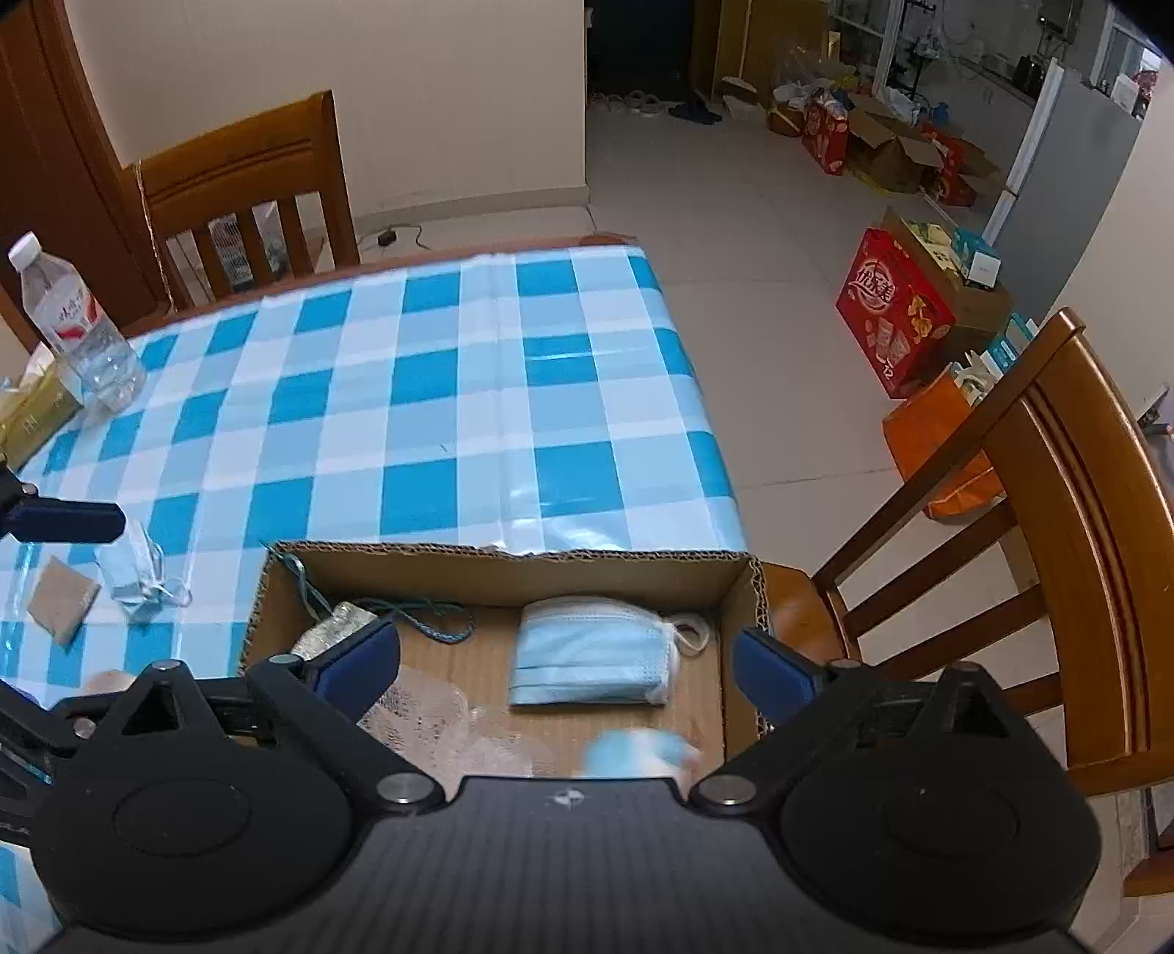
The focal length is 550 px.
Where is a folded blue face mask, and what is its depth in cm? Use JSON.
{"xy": [591, 661], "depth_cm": 25.6}
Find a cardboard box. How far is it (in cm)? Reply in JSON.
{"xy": [514, 562], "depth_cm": 25.3}
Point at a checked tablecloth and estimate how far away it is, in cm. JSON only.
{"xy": [456, 412], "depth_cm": 39.2}
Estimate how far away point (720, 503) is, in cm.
35.1
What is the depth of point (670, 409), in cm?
39.0
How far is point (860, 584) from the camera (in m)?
1.07
